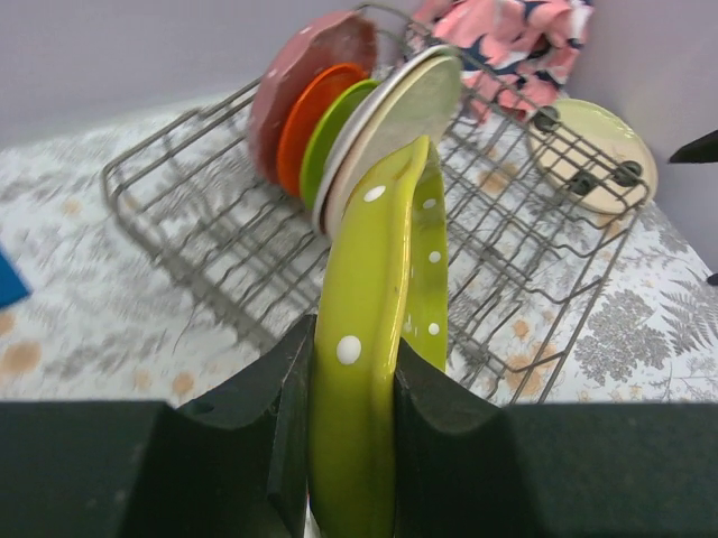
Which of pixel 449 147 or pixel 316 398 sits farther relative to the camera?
pixel 449 147

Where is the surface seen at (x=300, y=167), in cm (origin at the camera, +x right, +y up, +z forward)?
(-5.1, 10.7, 44.7)

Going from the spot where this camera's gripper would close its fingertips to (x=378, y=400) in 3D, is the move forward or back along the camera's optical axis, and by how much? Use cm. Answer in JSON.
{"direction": "back", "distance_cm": 5.2}

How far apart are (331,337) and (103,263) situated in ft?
1.35

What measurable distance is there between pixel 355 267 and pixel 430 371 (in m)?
0.04

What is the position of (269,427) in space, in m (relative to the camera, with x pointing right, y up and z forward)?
(-0.013, -0.024, 0.068)

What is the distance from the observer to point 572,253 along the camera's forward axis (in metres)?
0.58

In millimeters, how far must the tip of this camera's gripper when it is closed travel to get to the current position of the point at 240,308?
322

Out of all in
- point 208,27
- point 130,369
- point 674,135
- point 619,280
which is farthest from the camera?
point 674,135

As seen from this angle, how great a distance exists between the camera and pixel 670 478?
3.0 centimetres

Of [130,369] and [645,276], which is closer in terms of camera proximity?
[130,369]

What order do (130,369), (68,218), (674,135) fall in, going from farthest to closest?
(674,135) > (68,218) > (130,369)

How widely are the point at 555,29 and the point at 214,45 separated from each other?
1.482 feet

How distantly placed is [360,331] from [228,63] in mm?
538

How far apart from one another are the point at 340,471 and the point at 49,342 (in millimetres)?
408

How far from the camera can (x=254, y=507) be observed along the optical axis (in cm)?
6.5

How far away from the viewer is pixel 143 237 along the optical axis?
1.518 ft

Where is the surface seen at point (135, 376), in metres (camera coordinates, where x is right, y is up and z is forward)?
(-0.200, -0.096, 0.406)

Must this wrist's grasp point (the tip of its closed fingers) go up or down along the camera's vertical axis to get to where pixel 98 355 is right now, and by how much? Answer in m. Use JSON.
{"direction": "down", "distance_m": 0.059}

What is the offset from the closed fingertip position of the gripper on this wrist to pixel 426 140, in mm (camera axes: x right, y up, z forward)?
(28, 65, 5)

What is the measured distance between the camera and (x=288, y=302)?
1.527ft

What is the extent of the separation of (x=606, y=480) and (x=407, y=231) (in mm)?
88

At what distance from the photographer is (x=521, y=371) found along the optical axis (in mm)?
490

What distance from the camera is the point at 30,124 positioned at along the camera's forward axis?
1.576 ft

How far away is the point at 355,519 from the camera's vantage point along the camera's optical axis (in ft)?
0.33

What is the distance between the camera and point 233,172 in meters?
0.52

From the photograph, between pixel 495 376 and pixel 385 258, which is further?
pixel 495 376
